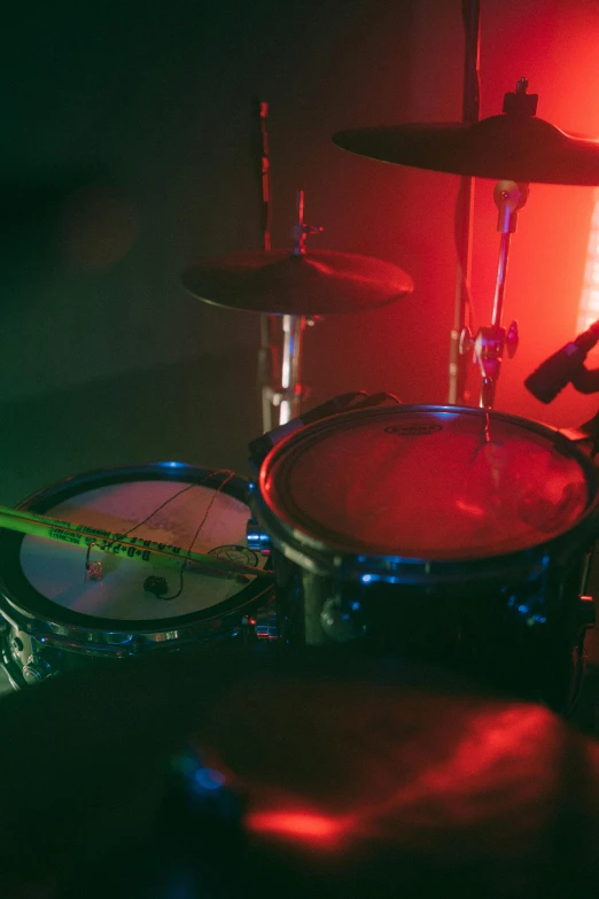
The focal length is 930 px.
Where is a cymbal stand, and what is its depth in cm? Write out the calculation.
Location: (292, 342)
Edges: (280, 423), (303, 193)
Span in pixels = √((303 - 280)² + (423 - 193)²) = 231 px
Physical span ≈ 35.8 cm
Depth = focal length × physical span / span in pixels = 930 × 35.8 / 231 = 144.1 cm
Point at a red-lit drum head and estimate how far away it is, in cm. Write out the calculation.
Location: (426, 482)
Edges: (261, 480), (589, 485)
Span in pixels = √((589 - 261)² + (485 - 480)²) = 328 px
Physical span ≈ 34.9 cm
Depth = focal length × physical span / span in pixels = 930 × 34.9 / 328 = 99.0 cm
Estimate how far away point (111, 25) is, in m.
1.448
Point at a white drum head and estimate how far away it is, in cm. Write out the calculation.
Location: (132, 574)
Edges: (22, 570), (244, 531)
Span in pixels = √((244 - 22)² + (570 - 531)²) = 225 px
Physical span ≈ 27.9 cm
Depth = focal length × physical span / span in pixels = 930 × 27.9 / 225 = 115.3 cm
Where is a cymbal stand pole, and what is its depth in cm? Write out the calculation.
Location: (265, 242)
Edges: (261, 100), (267, 431)
Span in pixels = √((267 - 261)² + (431 - 100)²) = 331 px
Physical span ≈ 49.6 cm
Depth = focal length × physical span / span in pixels = 930 × 49.6 / 331 = 139.4 cm
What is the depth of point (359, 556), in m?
0.886
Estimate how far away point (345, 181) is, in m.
1.760
